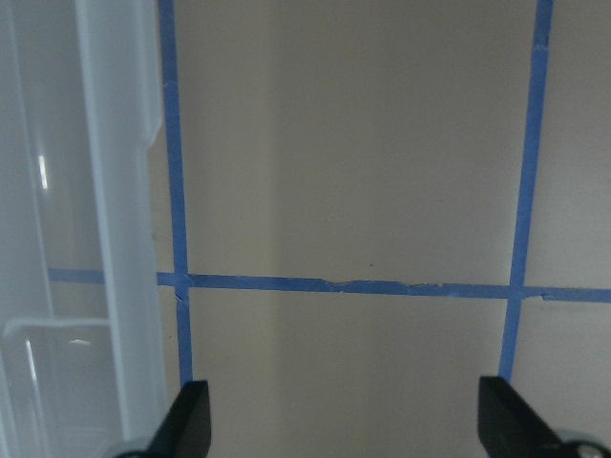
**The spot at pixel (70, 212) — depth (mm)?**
roughly 313 millimeters

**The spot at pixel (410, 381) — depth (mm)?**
roughly 332 millimeters

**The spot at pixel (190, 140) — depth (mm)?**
roughly 297 millimeters

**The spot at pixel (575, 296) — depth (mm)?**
roughly 310 millimeters

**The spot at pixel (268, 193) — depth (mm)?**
roughly 303 millimeters

